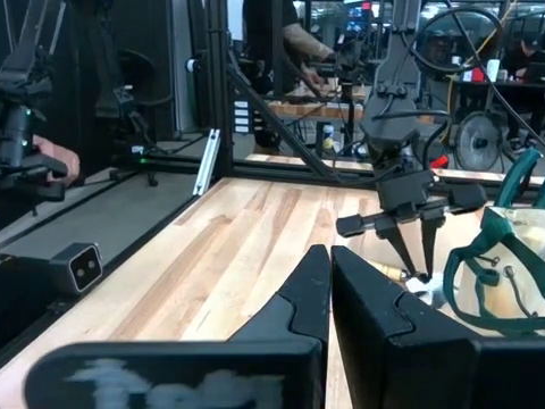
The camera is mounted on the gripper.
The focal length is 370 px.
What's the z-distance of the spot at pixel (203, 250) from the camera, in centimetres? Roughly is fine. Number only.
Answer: 54
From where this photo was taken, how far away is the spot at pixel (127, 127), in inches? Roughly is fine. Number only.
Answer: 33
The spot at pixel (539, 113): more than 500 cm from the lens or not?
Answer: no
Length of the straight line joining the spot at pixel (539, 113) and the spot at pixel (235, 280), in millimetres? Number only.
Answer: 4088
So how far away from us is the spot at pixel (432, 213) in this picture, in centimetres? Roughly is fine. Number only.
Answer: 44
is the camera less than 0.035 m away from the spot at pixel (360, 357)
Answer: no
